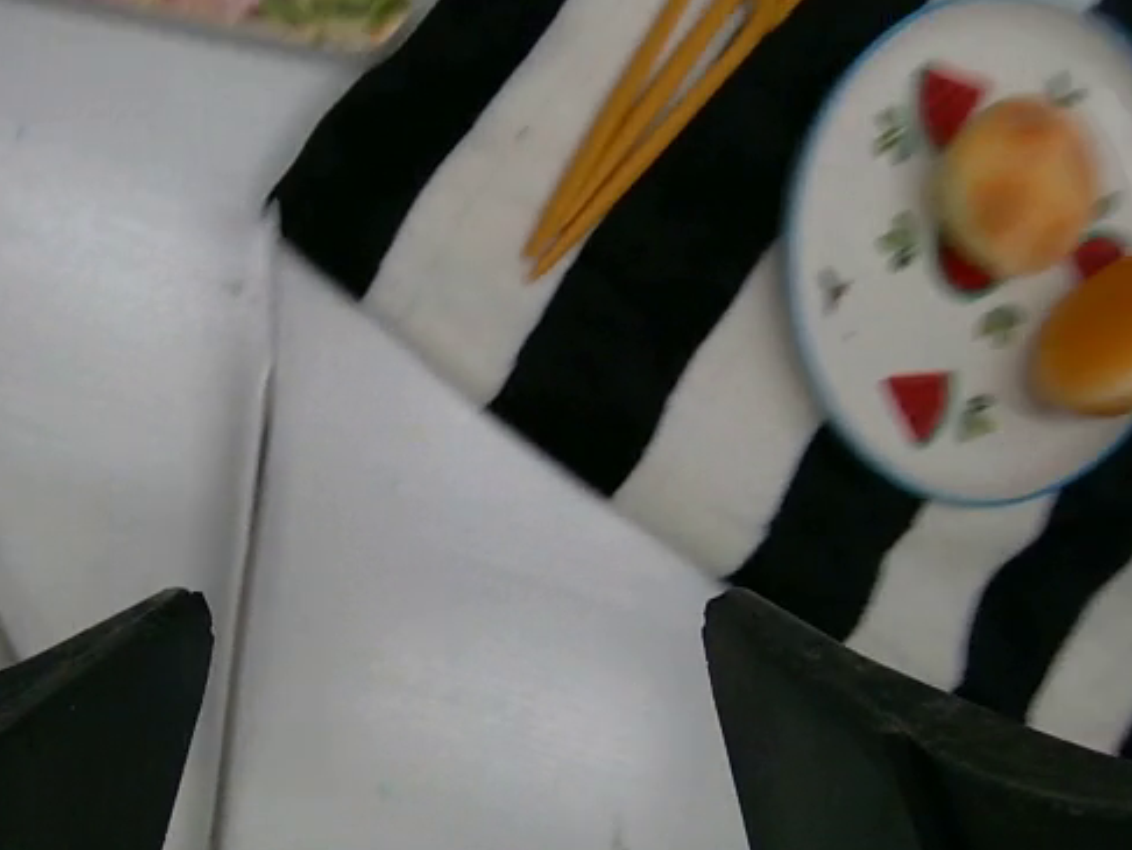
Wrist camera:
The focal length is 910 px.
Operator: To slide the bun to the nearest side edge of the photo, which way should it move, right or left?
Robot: Right.
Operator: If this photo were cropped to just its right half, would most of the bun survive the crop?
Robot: Yes.
